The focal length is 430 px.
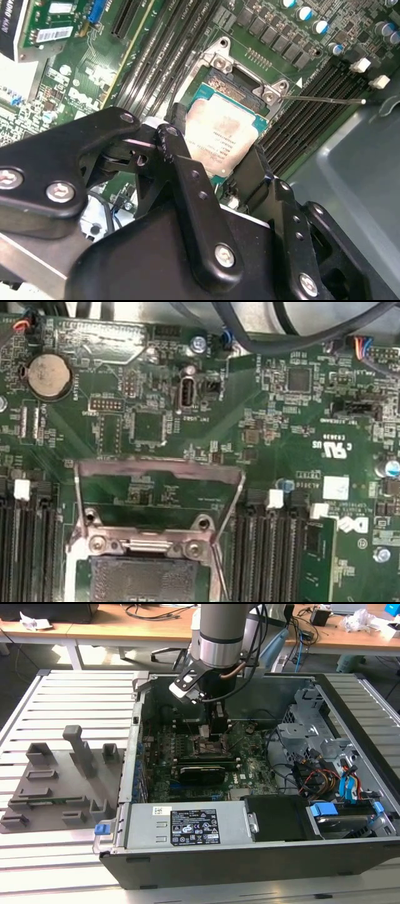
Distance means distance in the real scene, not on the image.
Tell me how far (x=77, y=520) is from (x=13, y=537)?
1.25 inches

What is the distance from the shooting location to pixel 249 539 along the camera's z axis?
216 mm

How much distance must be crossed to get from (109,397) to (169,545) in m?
0.079

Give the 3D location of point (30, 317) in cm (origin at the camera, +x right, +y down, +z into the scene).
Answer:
(-7.6, -6.0, 19.0)

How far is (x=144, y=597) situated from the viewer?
20.4cm

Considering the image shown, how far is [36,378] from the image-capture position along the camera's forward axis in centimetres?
20.0

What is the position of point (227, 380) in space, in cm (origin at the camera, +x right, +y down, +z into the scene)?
(1.3, -3.6, 22.3)

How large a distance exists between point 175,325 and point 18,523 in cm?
12.3

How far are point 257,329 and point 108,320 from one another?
8.0cm

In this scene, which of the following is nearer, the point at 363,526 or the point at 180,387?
the point at 180,387

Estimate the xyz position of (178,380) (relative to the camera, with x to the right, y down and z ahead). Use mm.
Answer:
(-11, -35, 218)

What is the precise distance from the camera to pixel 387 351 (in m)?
0.239

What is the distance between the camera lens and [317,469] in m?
0.228

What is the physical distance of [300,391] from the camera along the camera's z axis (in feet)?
0.749

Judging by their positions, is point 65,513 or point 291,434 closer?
point 65,513

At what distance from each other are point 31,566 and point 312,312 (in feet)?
0.655

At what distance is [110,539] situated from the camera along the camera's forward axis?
0.201 metres

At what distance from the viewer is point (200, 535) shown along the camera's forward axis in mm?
210

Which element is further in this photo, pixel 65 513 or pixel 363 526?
pixel 363 526

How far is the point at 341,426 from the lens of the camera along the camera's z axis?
0.231 meters

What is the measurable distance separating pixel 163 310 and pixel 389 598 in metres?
0.192
